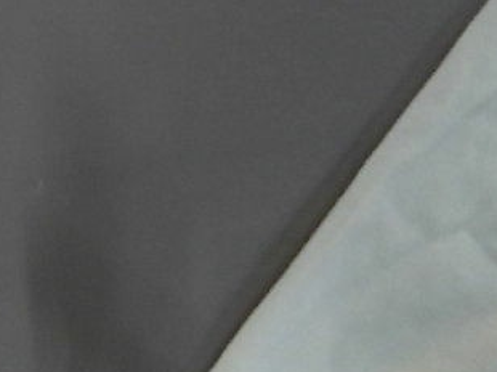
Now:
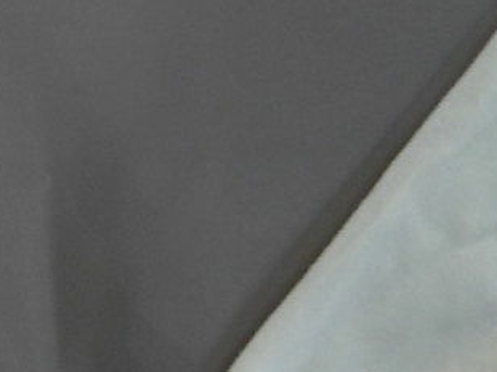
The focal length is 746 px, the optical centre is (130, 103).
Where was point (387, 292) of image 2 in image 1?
[365, 285]
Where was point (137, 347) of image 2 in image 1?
[127, 342]
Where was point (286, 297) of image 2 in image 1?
[268, 292]
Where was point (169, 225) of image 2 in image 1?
[155, 225]
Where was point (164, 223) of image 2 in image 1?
[150, 224]
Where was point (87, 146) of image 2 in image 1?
[75, 152]
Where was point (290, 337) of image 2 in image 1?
[274, 330]
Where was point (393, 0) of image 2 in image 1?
[363, 8]
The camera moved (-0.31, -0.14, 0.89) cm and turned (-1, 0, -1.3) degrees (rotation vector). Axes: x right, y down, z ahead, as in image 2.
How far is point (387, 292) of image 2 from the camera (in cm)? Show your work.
In image 1: (365, 285)
Lens distortion: small
Corrected for the turn = (365, 285) rotated by (1, 0, 1.3) degrees = (360, 277)
Parallax in x = 360 − 387 = -27 px
Pixels from centre = 360 − 130 = 230 px
Depth = (focal length × move right − pixels from centre × move ahead) / parallax = (746 × (-0.31) − 230 × 0.89) / (-27) = (-231.26 − 204.7) / (-27) = -435.96 / (-27) = 16.1 cm
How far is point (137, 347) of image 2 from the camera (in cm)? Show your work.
In image 1: (127, 342)
Lens distortion: small
Corrected for the turn = (127, 342) rotated by (1, 0, 1.3) degrees = (122, 328)
Parallax in y = 328 − 347 = -19 px
Pixels from centre = 328 − 103 = 225 px
Depth = (focal length × move down − pixels from centre × move ahead) / parallax = (746 × (-0.14) − 225 × 0.89) / (-19) = (-104.44 − 200.25) / (-19) = -304.69 / (-19) = 16.0 cm
